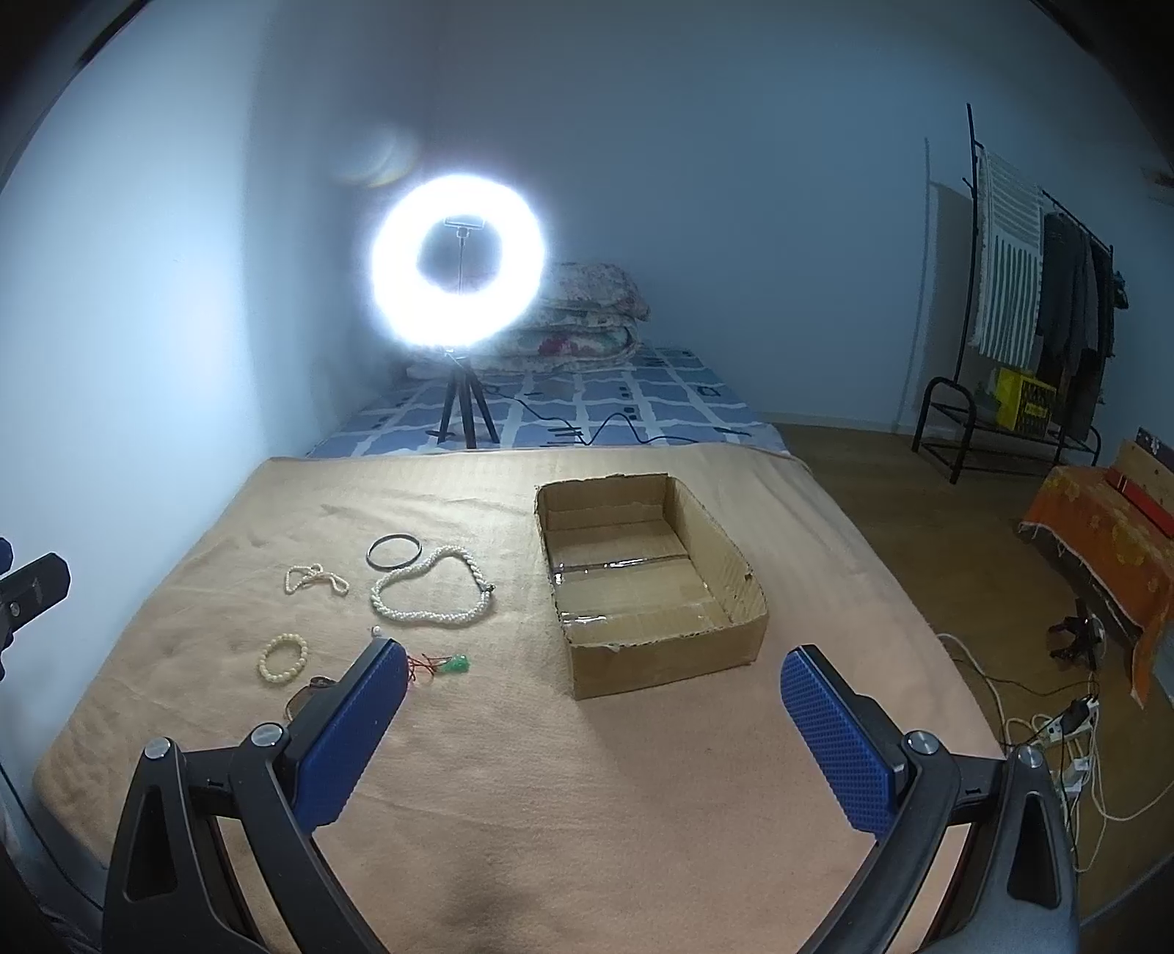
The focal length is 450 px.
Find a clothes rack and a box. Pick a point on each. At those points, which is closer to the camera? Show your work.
Clothes rack: at (968, 422), depth ≈ 130.6 cm
Box: at (658, 601), depth ≈ 44.2 cm
Comparison: 44.2 < 130.6
Closer: box
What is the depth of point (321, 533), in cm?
54.8
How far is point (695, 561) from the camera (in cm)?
49.1
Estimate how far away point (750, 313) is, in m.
1.668
